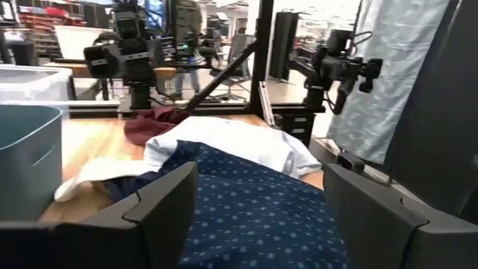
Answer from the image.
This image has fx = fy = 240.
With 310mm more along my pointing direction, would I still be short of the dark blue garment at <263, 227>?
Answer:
nope
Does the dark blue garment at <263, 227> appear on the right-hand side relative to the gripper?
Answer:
yep
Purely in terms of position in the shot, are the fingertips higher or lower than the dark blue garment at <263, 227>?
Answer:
higher
